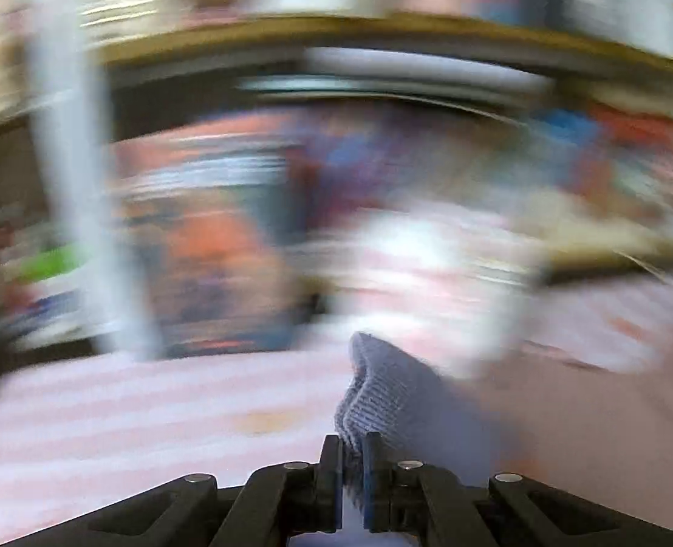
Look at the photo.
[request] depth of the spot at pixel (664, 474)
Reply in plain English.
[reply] The depth of the spot at pixel (664, 474) is 179 mm.
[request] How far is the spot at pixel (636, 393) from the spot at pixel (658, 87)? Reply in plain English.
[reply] The distance separating the spot at pixel (636, 393) and the spot at pixel (658, 87) is roughly 472 mm.
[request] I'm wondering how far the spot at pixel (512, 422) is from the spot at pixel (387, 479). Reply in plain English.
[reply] The segment joining the spot at pixel (387, 479) and the spot at pixel (512, 422) has a length of 182 mm.
